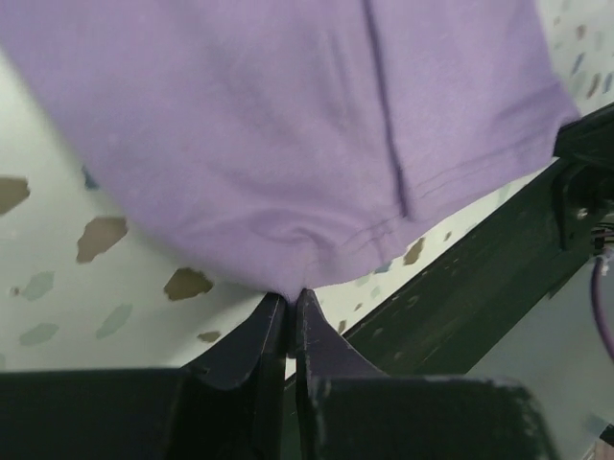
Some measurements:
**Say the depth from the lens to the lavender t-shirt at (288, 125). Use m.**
The lavender t-shirt at (288, 125) is at a depth of 0.156 m.

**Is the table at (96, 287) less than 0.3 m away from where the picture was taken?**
Yes

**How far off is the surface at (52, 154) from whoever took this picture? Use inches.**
From the lens, the surface at (52, 154) is about 4.6 in away.

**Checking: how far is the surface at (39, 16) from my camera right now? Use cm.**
In camera coordinates, the surface at (39, 16) has a depth of 10.7 cm.

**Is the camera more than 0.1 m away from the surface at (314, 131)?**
Yes

